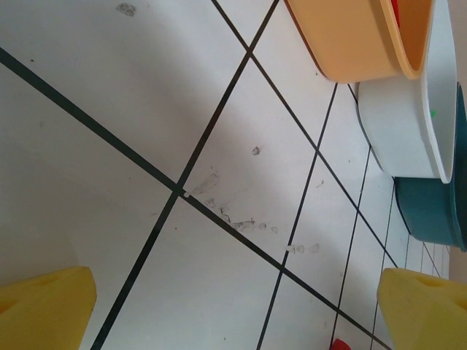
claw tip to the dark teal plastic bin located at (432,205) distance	0.366 metres
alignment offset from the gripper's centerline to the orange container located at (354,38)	0.083 metres to the right, 0.070 metres up
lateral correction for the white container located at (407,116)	0.160 metres to the right
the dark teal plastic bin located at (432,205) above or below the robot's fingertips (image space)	above
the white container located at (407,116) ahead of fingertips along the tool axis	0.194 metres
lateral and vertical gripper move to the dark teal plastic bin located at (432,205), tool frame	0.250 metres to the right, 0.121 metres down
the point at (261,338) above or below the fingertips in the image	below
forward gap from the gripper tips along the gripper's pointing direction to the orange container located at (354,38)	0.153 metres
